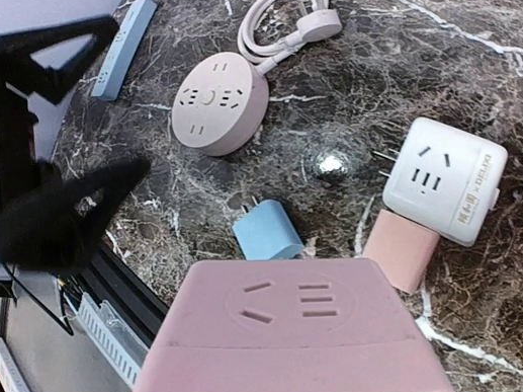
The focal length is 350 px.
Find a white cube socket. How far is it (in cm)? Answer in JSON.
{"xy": [445, 180], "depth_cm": 17.1}
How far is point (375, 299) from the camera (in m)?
0.080
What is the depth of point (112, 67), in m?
0.423
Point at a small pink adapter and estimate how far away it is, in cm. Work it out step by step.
Position in the image: (402, 249)
Endpoints: (368, 239), (426, 265)
Apparent size = sqrt((426 - 368)^2 + (265 - 239)^2) = 64 px
True size ≈ 4.1 cm
Distance from the camera = focal length * true size / apparent size = 350 * 4.1 / 64 = 22.4 cm
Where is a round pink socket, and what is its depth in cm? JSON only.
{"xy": [221, 104], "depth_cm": 29.5}
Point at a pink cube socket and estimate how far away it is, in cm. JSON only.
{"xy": [293, 368], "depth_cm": 5.7}
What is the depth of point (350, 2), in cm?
28.0
